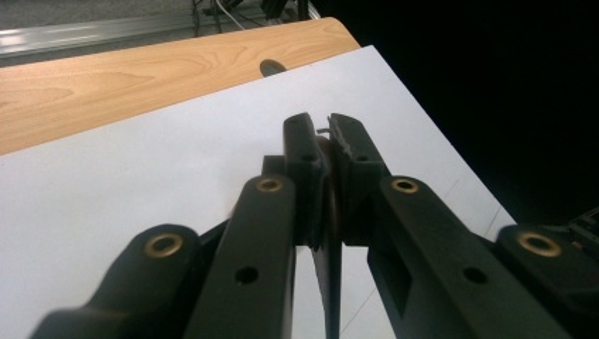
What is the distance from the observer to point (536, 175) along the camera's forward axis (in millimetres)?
1044

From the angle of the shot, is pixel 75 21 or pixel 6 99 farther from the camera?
pixel 75 21

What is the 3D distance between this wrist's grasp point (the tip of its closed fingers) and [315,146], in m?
0.010

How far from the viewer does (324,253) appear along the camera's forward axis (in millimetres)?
97

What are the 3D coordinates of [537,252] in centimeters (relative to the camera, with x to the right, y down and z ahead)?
(4.8, 1.7, 6.1)

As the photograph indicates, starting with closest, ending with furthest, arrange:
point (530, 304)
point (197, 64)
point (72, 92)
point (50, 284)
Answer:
point (530, 304)
point (50, 284)
point (72, 92)
point (197, 64)

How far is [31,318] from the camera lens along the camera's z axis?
0.208 m

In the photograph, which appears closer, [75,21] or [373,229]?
[373,229]

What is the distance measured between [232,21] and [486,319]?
5.057 feet

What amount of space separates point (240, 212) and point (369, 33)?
4.134 ft

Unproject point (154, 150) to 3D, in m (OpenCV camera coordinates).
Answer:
(-0.143, -0.019, 0.303)

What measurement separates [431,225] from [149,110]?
13.58 inches

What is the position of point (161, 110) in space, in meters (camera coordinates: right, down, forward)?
(-0.147, -0.063, 0.325)

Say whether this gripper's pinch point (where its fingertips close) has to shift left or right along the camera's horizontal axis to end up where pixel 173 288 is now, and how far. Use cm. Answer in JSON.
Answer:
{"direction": "left", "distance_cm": 2.6}

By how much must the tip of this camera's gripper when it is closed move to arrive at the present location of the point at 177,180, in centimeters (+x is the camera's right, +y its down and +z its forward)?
(-12.5, 1.5, 19.3)

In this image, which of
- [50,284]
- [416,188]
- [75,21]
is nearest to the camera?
[416,188]

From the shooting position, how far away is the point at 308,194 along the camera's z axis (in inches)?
3.58

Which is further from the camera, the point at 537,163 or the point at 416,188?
the point at 537,163

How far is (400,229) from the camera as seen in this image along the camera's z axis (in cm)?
6.8

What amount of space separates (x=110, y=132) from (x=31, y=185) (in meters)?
0.076

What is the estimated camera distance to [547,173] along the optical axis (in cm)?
102.3

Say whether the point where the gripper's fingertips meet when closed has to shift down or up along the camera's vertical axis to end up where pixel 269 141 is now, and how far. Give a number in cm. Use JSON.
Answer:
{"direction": "up", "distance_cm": 2.9}

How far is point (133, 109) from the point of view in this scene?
33.1cm

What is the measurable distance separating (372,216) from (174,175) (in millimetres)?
257

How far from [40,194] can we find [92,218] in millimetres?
42

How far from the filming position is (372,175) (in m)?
0.087

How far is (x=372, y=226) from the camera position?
0.089 m
